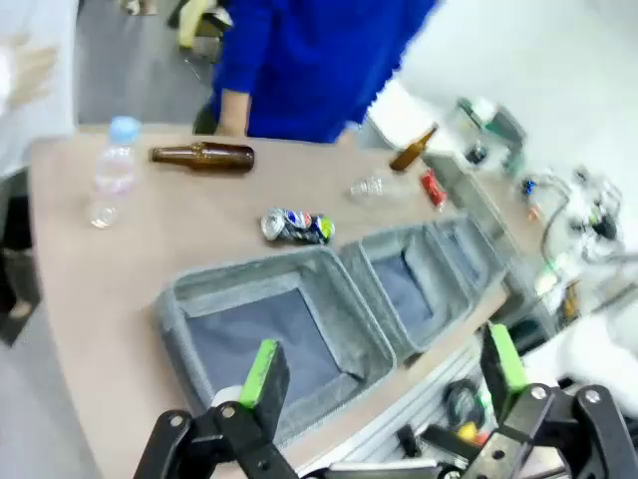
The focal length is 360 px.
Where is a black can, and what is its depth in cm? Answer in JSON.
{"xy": [296, 227], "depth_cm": 62.2}
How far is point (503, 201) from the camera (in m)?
2.082
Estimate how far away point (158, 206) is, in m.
0.523
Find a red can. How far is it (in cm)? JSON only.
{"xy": [434, 189], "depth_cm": 111.0}
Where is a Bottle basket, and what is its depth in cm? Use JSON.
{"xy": [279, 329], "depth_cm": 52.1}
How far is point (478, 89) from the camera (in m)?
3.046
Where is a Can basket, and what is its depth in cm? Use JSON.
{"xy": [461, 251], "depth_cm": 103.9}
